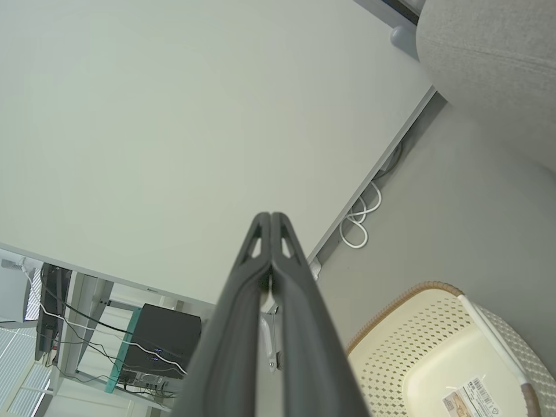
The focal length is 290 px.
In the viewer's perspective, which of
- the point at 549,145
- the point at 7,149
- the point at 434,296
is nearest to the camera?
the point at 549,145

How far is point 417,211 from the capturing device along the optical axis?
692mm

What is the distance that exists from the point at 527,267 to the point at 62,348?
1.543 metres

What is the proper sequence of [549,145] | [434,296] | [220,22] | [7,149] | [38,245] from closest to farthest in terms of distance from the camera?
[549,145]
[434,296]
[220,22]
[7,149]
[38,245]

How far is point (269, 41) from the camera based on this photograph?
0.591m

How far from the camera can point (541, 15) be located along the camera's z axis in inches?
7.35

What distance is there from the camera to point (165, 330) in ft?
6.506

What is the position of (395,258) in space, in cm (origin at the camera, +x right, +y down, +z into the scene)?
(29.0, 12.3, 70.0)

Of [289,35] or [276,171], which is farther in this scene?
[276,171]

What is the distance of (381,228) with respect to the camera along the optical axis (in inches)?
30.83

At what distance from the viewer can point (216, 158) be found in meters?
0.715

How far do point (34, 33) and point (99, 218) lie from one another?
0.450 meters

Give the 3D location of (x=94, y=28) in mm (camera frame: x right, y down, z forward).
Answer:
(-369, -362, 539)

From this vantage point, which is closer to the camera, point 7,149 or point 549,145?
point 549,145

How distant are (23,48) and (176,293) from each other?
75.8cm

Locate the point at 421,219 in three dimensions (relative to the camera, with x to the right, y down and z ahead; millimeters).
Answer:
(340, 25, 671)

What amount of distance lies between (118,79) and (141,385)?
183.0cm

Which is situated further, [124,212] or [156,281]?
[156,281]

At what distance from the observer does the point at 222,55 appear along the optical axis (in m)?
0.596

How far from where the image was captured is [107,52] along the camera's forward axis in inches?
22.26

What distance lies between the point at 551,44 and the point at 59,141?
2.784ft

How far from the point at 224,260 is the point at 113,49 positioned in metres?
0.618

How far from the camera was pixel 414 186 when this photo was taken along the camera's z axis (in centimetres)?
72.7
